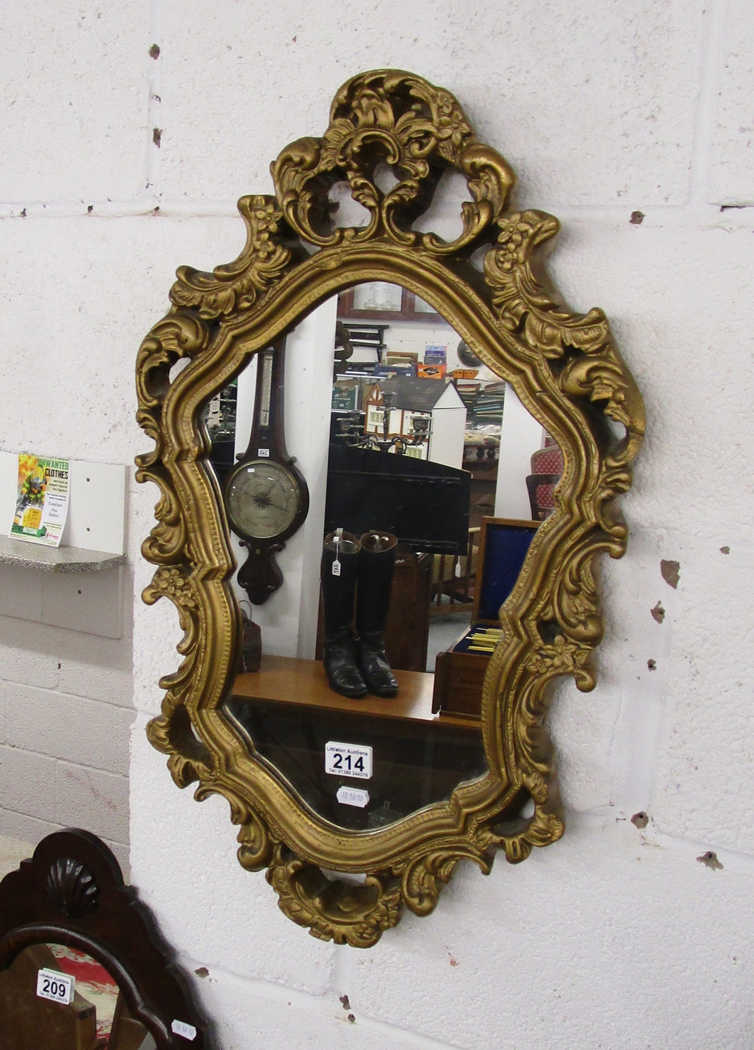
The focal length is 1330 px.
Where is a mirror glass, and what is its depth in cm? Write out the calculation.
Position in the image: (378, 552)
Edge pixels: (366, 829), (391, 287)
Size in the image = sqrt((391 - 366)^2 + (829 - 287)^2) = 543 px
Actual size ≈ 49.0 cm
Depth = focal length * actual size / size in the image = 1330 * 49.0 / 543 = 120.0 cm
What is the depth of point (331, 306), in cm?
120.4
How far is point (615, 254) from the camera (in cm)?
113.9
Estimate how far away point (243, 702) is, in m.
1.28
